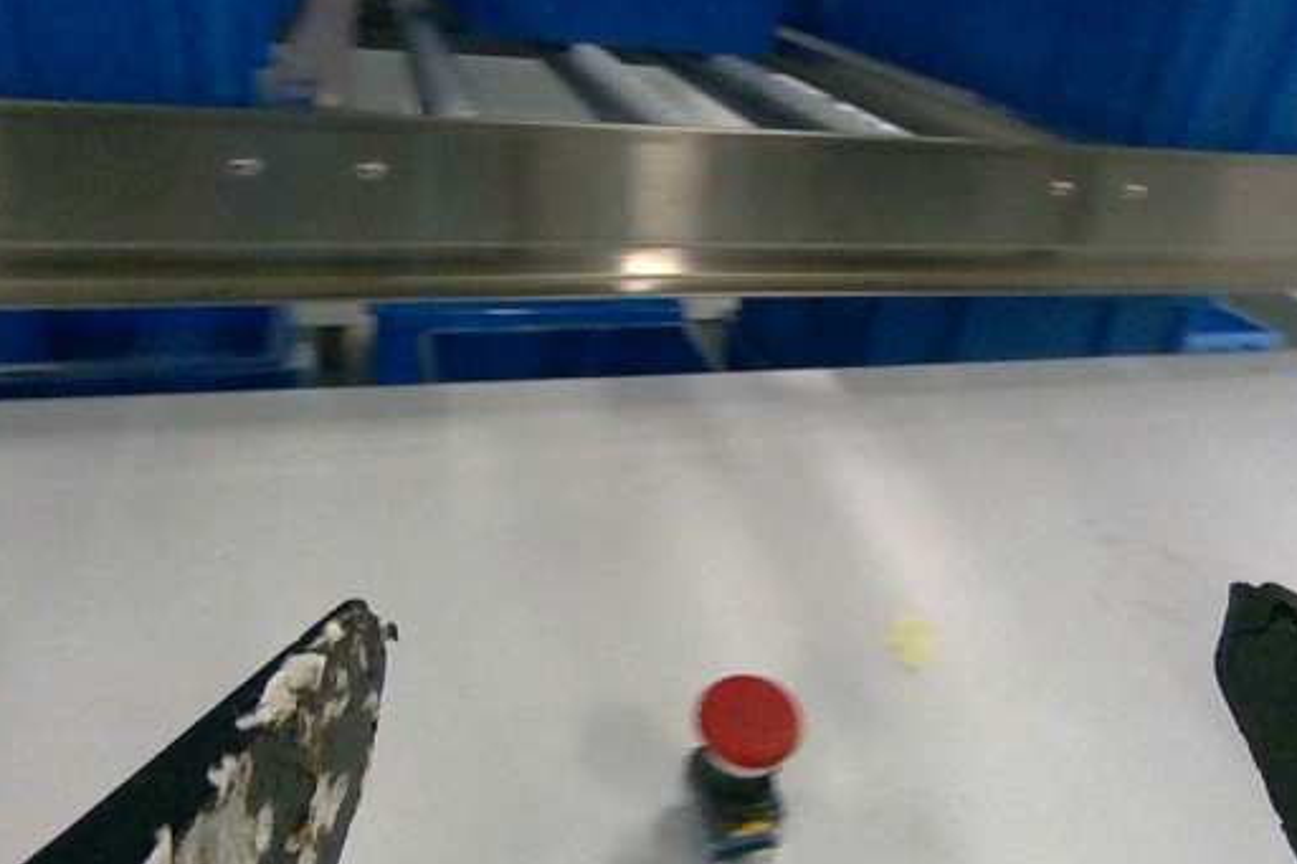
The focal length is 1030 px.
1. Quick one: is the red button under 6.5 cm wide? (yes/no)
yes
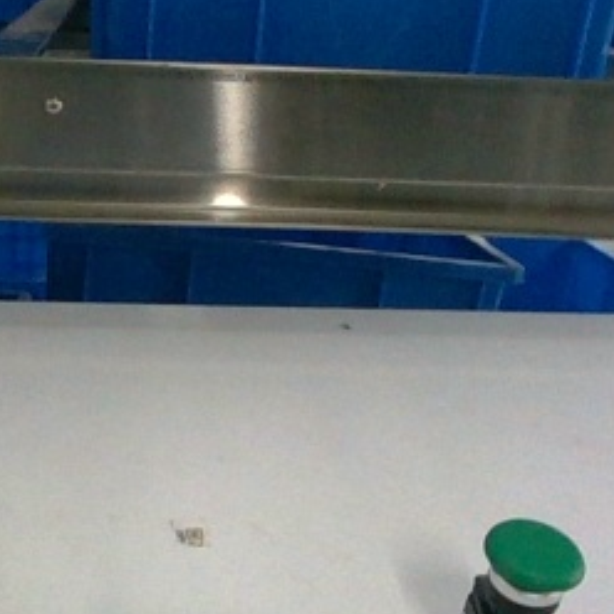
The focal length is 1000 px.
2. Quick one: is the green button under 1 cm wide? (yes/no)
no
